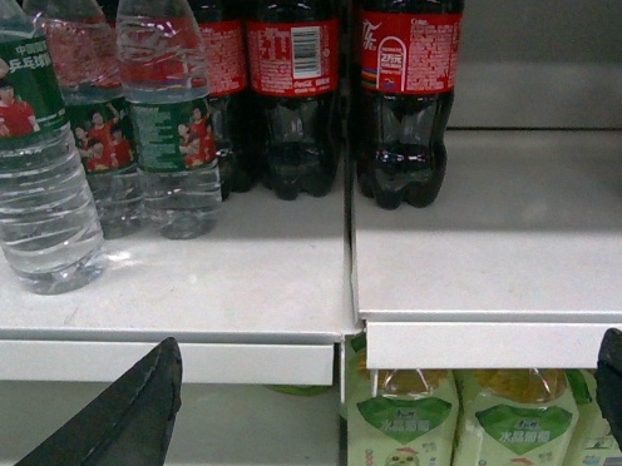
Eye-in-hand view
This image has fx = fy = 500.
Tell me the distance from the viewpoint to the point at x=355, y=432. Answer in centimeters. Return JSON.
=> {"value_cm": 44.2}
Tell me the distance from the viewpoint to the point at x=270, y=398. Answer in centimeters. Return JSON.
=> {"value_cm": 60.0}
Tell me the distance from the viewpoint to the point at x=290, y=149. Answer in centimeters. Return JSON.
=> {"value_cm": 45.8}
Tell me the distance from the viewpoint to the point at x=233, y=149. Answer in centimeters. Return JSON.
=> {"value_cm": 46.6}
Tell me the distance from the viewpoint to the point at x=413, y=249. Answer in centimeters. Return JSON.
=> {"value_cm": 38.8}
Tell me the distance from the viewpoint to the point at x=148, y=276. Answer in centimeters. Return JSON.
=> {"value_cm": 38.4}
